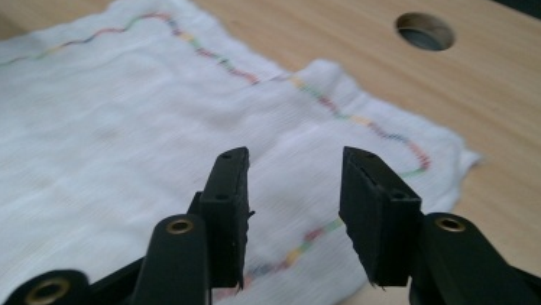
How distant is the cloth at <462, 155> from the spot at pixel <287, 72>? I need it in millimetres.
126 millimetres
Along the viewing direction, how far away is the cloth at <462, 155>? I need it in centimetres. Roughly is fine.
20 centimetres
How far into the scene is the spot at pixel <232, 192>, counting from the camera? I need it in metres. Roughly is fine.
0.08 metres
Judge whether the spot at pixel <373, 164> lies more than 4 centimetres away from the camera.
yes
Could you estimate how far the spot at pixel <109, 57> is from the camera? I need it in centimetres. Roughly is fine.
22 centimetres
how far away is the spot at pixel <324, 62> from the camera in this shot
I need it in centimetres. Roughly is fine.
23 centimetres
